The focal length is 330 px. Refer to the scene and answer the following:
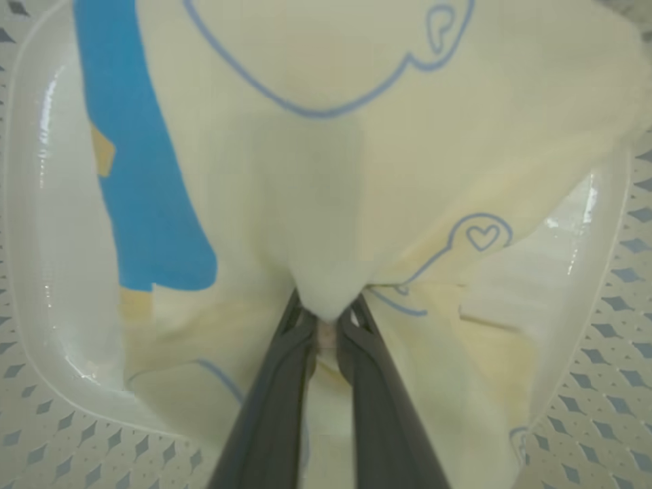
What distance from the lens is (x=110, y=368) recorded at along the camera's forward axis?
0.14m

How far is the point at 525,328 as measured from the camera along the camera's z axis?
132 mm

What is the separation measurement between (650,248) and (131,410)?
20.6 centimetres

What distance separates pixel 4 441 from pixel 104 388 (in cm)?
3.4

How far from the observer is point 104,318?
0.14m

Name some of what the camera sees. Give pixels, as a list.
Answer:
- clothes (331,169)

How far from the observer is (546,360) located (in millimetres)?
133

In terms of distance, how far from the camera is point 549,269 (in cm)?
13.0

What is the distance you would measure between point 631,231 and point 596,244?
0.040 feet

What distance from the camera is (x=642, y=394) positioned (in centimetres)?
10.8

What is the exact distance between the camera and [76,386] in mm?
133

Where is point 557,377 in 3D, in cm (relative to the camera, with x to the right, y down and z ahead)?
(9.3, 5.4, 13.1)

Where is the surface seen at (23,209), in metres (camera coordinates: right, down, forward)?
(-0.117, -0.013, 0.124)

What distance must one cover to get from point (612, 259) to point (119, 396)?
203mm

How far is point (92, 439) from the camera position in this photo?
12.4cm
